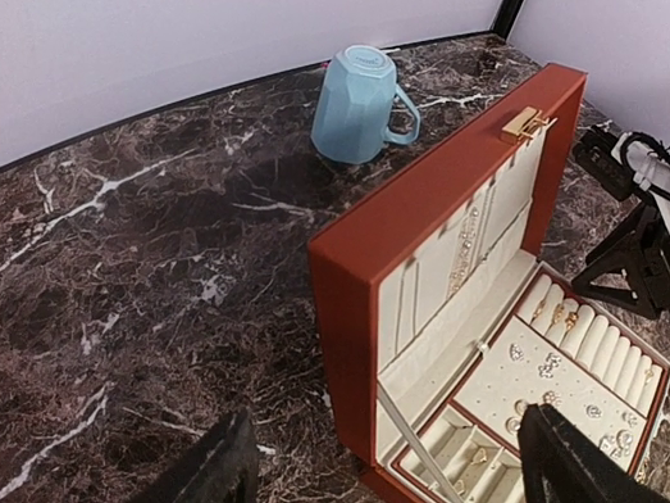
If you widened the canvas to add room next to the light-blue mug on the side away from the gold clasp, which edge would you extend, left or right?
left
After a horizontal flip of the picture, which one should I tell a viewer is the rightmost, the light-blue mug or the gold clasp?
the light-blue mug
